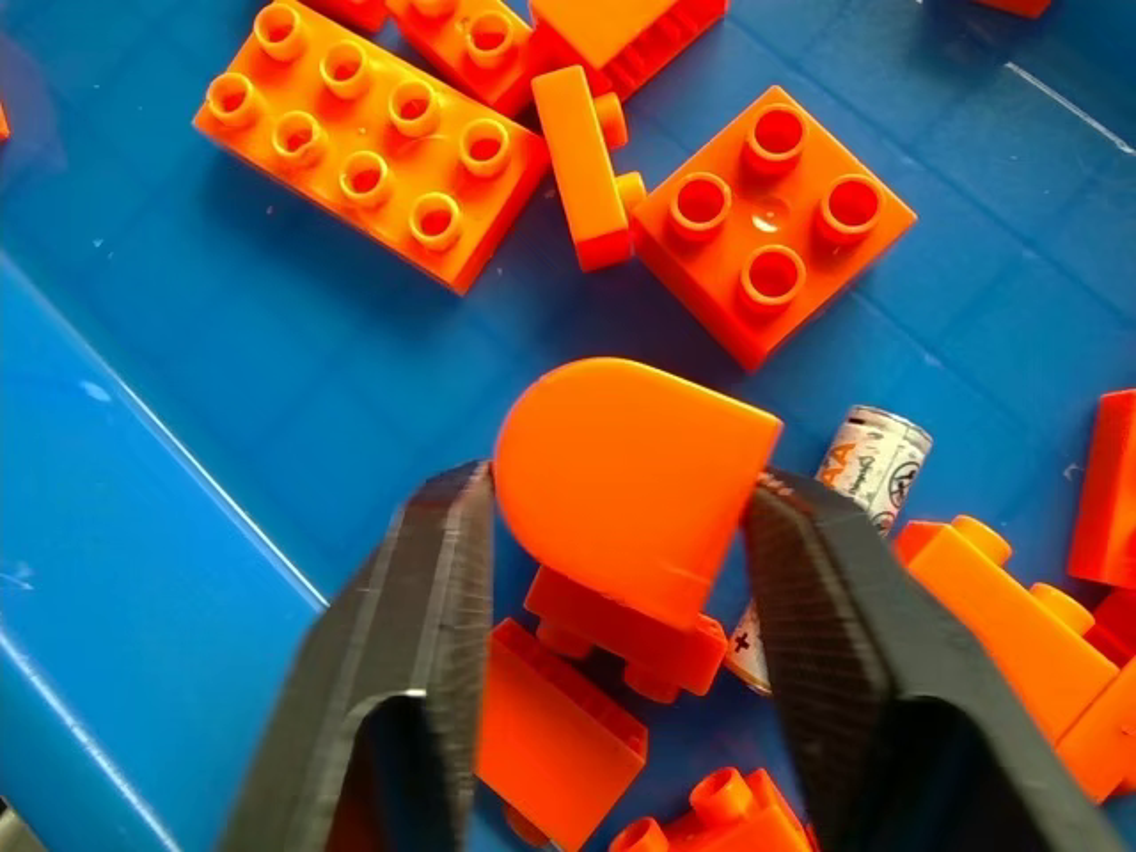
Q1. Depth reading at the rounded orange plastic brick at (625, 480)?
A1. It's roughly 9.1 cm from the lens.

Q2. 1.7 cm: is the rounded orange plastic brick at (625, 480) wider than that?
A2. Yes.

